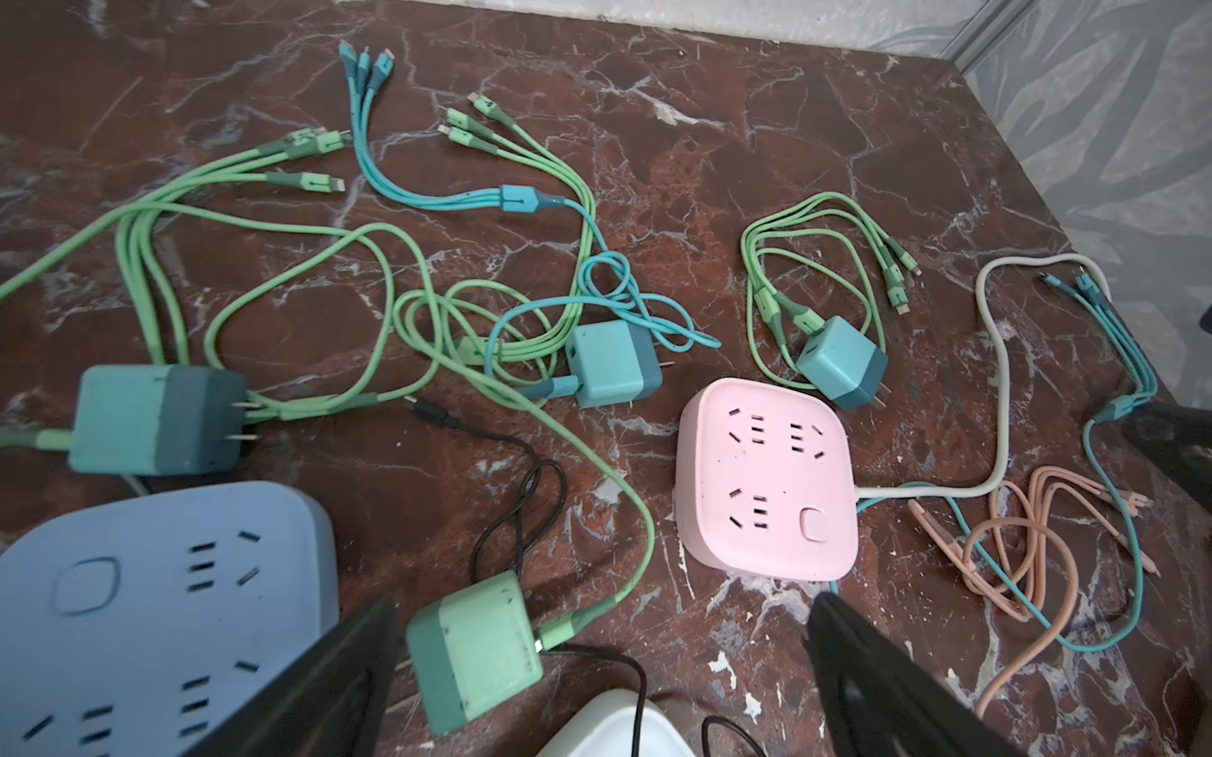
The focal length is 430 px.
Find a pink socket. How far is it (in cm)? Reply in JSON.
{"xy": [764, 478], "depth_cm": 22.9}
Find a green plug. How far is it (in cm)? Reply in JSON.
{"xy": [475, 655], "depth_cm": 16.9}
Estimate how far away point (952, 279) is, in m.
0.38
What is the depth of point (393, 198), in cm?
26.0
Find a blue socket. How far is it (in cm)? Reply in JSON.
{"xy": [150, 609], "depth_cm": 14.9}
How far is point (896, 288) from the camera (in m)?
0.34
